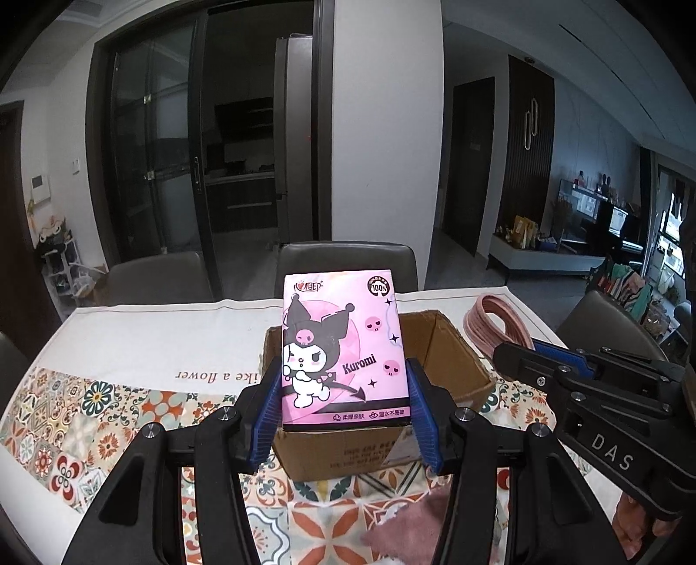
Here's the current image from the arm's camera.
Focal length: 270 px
the point at (264, 205) z distance from camera (m) = 3.07
the point at (433, 408) z distance from camera (m) = 0.08
the point at (389, 144) z distance from camera (m) = 1.20
the point at (230, 247) z distance from camera (m) = 2.84
the point at (536, 265) z distance from camera (m) = 2.11
the point at (471, 286) z distance from camera (m) = 2.23
d(the point at (264, 205), the point at (448, 112)) (m) = 2.73
direct distance the point at (230, 247)–the point at (536, 265) (m) = 3.27
